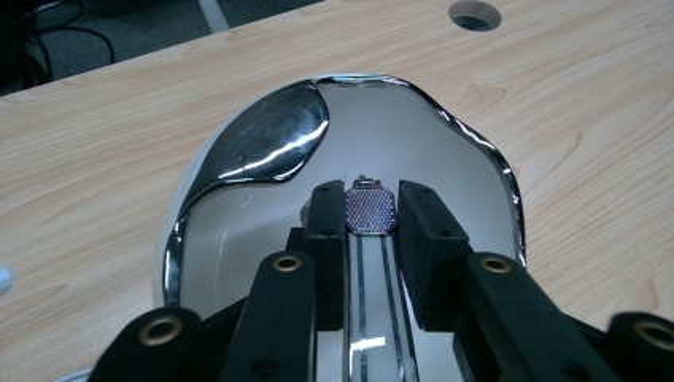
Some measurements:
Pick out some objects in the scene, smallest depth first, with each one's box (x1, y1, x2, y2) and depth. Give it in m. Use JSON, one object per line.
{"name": "small white object", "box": [0, 267, 13, 296], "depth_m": 0.087}
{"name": "black cable", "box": [21, 53, 46, 89], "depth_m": 1.190}

